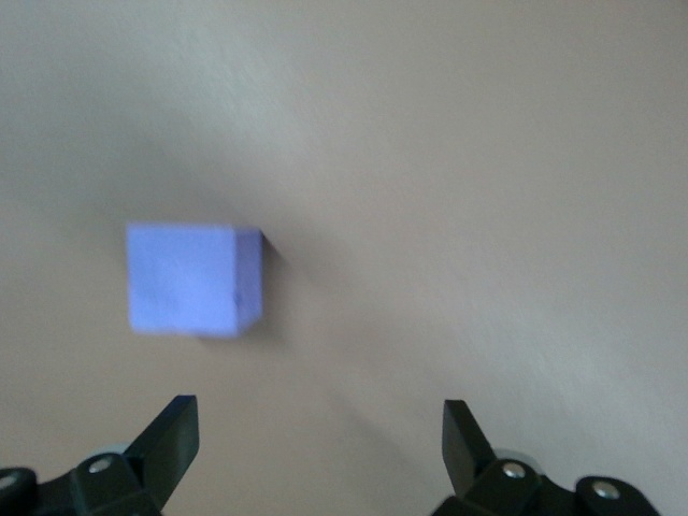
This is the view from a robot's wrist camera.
**Question:** From where the camera stands, is the spot at 319,117 or the spot at 506,477 closer?
**Answer:** the spot at 506,477

**Question:** How far from the camera would you say the spot at 46,170 is?
**Answer:** 0.286 m

**Question:** Range to the spot at 449,127?
**Answer:** 0.275 m

**Question:** Work out how far the spot at 600,313 is from the camera's viewpoint.
**Answer:** 0.282 m

**Question:** How far from the camera would you say the spot at 312,269 is?
**Answer:** 0.286 m

**Question:** Checking: how far is the spot at 449,127 from the spot at 319,117?
**Answer:** 0.087 m

